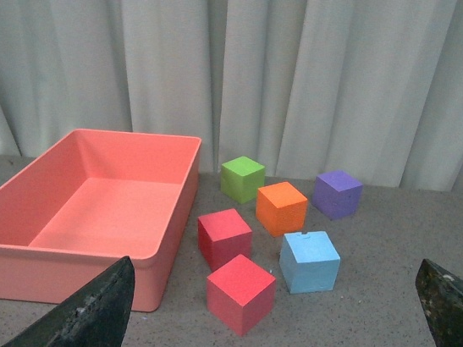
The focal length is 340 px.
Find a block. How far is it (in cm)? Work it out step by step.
Location: (240, 289)
Edges: (217, 269), (264, 316)
Apparent span = √((264 − 217)² + (316 − 269)²) = 66 px
Real span ≈ 8.1 cm
Distance = focal length × real span / apparent span = 340 × 8.1 / 66 = 41.7 cm
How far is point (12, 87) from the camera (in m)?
0.689
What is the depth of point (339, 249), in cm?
54.3
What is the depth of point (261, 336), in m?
0.400
